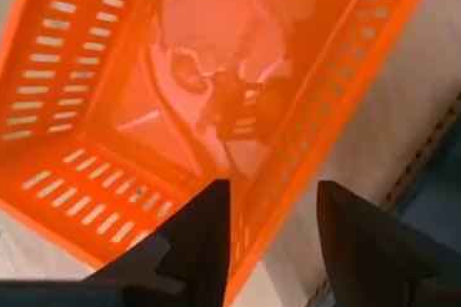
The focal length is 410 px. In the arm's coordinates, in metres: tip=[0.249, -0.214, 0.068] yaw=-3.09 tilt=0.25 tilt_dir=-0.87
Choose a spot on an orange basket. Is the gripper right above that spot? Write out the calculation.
Orange basket: pixel (269, 220)
Spot straight below the gripper: (282, 173)
Offset right in the picture ≈ -0.004 m
Offset up in the picture ≈ -0.015 m
Picture right, in the arm's axes = (cos(yaw), sin(yaw)) = (cos(-3.09), sin(-3.09)) = (-0.999, -0.052)
Picture up, in the arm's axes = (-sin(yaw), cos(yaw)) = (0.052, -0.999)
Move = offset right * picture right + offset up * picture up = -0.004 * (-0.999, -0.052) + (-0.015) * (0.052, -0.999) = (0.003, 0.015) m
New position = tip + move = (0.249, -0.214) + (0.003, 0.015) = (0.252, -0.199) m
Length of the move = sqrt(0.003^2 + 0.015^2) = 0.015 m
Lined up (within 0.02 m)? 0.015 < 0.02, so yes
